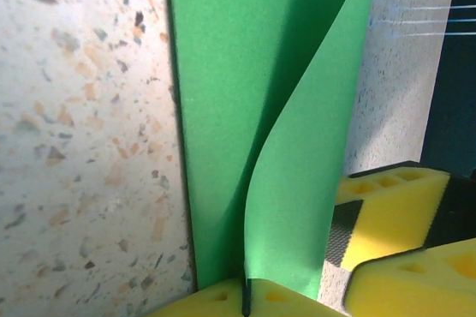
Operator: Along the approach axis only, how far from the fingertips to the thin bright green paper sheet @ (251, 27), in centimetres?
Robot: 1.4cm.
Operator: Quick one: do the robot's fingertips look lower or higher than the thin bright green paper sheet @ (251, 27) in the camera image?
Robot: Lower.
